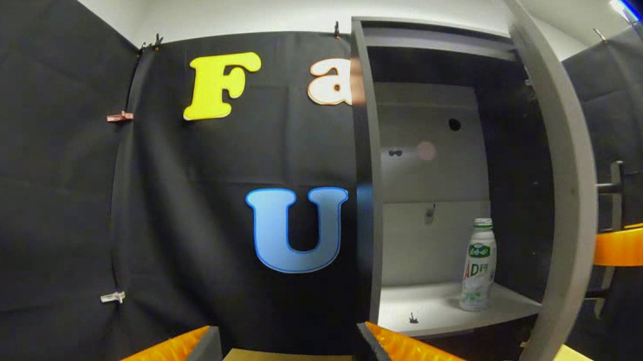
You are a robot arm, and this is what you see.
* **dist pixel (411,60) to pixel (198,130) (centimeters):** 69.2
* **dist pixel (228,275) to pixel (113,231) (centimeters):** 43.7
* **dist pixel (309,9) to pixel (314,121) (centimeters):** 61.8
* **depth at pixel (314,121) (centimeters):** 87.6
* **pixel (309,9) depth (from camera) (centimeters):** 97.3
* **pixel (228,275) depth (from camera) (centimeters):** 77.7
